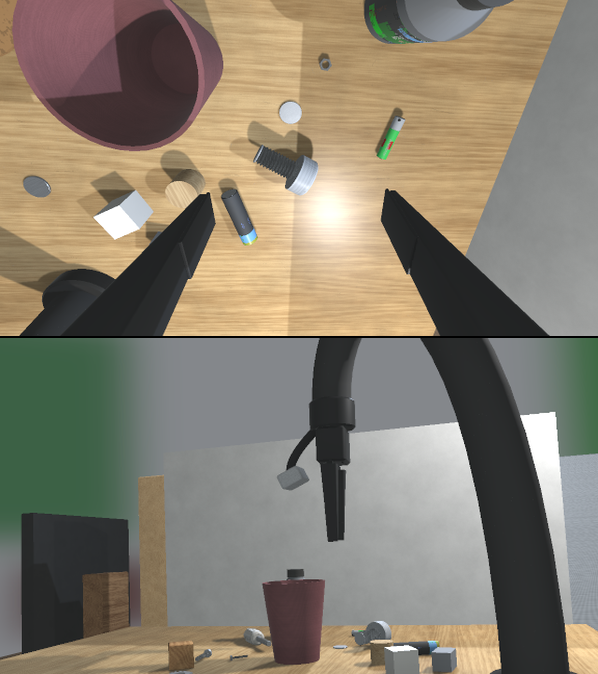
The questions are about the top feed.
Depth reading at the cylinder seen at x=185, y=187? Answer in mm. Depth: 251 mm.
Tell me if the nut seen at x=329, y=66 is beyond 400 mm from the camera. no
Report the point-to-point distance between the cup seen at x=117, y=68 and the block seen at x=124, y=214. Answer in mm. 143 mm
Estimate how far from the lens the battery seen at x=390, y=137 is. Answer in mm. Looks like 258 mm.
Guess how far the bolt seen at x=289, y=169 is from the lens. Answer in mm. I'd estimate 249 mm.
